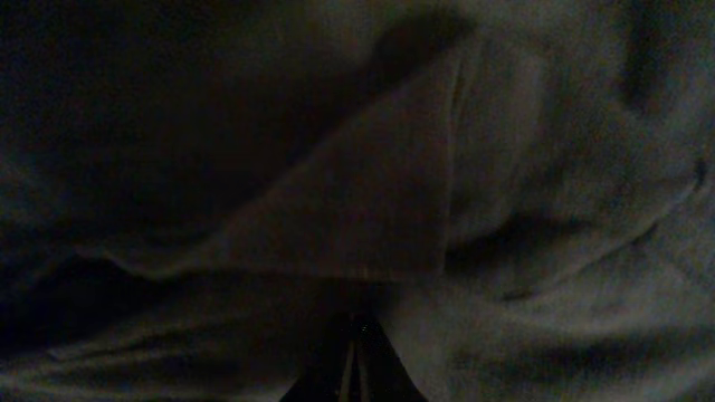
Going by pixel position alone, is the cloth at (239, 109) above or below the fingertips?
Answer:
The cloth at (239, 109) appears above the fingertips in the camera image.
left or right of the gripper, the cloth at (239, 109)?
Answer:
It's left for the cloth at (239, 109).
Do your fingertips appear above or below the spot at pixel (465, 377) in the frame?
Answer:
In the frame, the fingertips are above the spot at pixel (465, 377).
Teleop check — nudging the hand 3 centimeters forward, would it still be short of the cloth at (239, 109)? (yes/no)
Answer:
No
